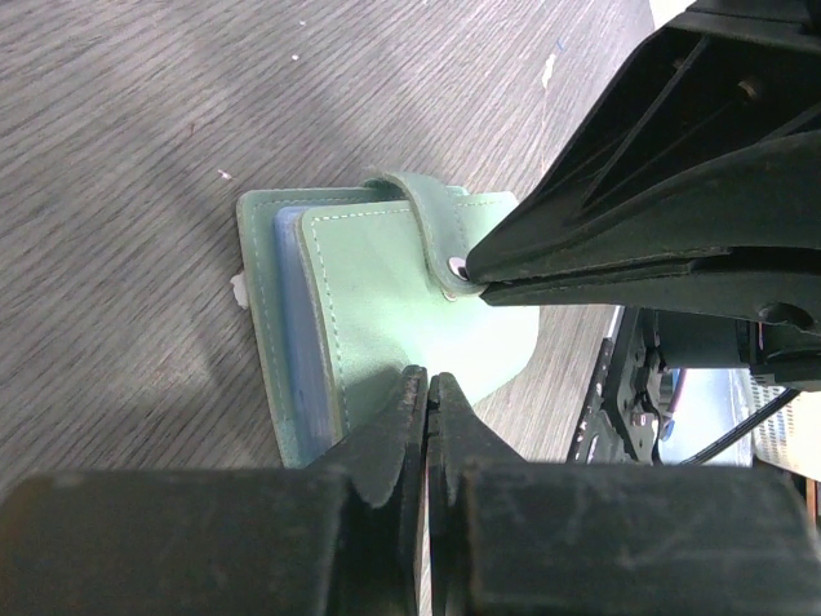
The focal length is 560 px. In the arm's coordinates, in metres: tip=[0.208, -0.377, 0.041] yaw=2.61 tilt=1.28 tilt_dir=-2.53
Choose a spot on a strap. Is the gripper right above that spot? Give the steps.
Strap: pixel (447, 248)
Spot straight below the gripper: (424, 380)
Error right in the picture ≈ 0.005 m
Error up in the picture ≈ 0.038 m
Picture right, in the arm's axes = (cos(yaw), sin(yaw)) = (cos(2.61), sin(2.61)) = (-0.862, 0.507)
Picture up, in the arm's axes = (-sin(yaw), cos(yaw)) = (-0.507, -0.862)
Move = error right × picture right + error up × picture up = 0.005 × (-0.862, 0.507) + 0.038 × (-0.507, -0.862) = (-0.024, -0.030) m
New position = tip + move = (0.208, -0.377) + (-0.024, -0.030) = (0.184, -0.407) m
Length of the move = √((-0.024)² + (-0.030)²) = 0.038 m
Lined up (within 0.02 m)? 0.038 ≥ 0.02, so no
